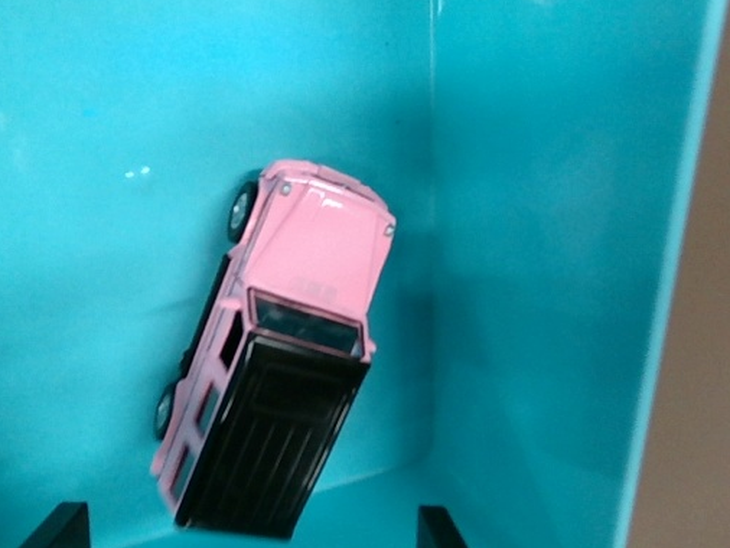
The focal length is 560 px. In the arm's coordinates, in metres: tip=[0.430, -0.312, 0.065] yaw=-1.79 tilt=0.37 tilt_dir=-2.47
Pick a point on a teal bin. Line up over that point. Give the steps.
Teal bin: pixel (49, 131)
Going straight down, the gripper lands at: (243, 478)
Offset right in the picture ≈ -0.046 m
Offset up in the picture ≈ 0.107 m
Picture right, in the arm's axes = (cos(yaw), sin(yaw)) = (cos(-1.79), sin(-1.79)) = (-0.217, -0.976)
Picture up, in the arm's axes = (-sin(yaw), cos(yaw)) = (0.976, -0.217)
Move = offset right * picture right + offset up * picture up = -0.046 * (-0.217, -0.976) + 0.107 * (0.976, -0.217) = (0.114, 0.022) m
Target = tip + move = (0.430, -0.312) + (0.114, 0.022) = (0.544, -0.290) m
Length of the move = sqrt(0.114^2 + 0.022^2) = 0.116 m
Lined up to begin with (within 0.02 m)? 0.116 >= 0.02, so no
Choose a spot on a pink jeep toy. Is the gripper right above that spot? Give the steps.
Pink jeep toy: pixel (273, 367)
Going straight down, the gripper lands at: (243, 478)
Offset right in the picture ≈ 0.011 m
Offset up in the picture ≈ 0.039 m
Picture right, in the arm's axes = (cos(yaw), sin(yaw)) = (cos(-1.79), sin(-1.79)) = (-0.217, -0.976)
Picture up, in the arm's axes = (-sin(yaw), cos(yaw)) = (0.976, -0.217)
Move = offset right * picture right + offset up * picture up = 0.011 * (-0.217, -0.976) + 0.039 * (0.976, -0.217) = (0.036, -0.019) m
Target = tip + move = (0.430, -0.312) + (0.036, -0.019) = (0.466, -0.331) m
Length of the move = sqrt(0.036^2 + (-0.019)^2) = 0.041 m
Lined up (within 0.02 m)? 0.041 >= 0.02, so no
